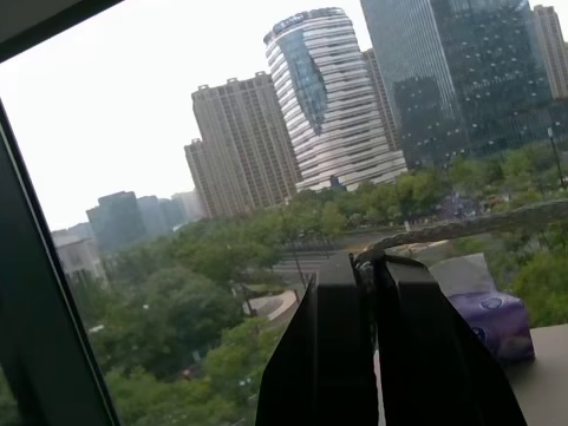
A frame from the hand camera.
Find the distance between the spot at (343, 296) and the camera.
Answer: 0.076 m.
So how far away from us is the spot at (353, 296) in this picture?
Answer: 0.076 m.
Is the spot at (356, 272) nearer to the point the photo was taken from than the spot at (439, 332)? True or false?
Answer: False.
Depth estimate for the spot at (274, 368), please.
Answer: 0.069 m.
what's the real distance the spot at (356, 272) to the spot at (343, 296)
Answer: 0.011 m.
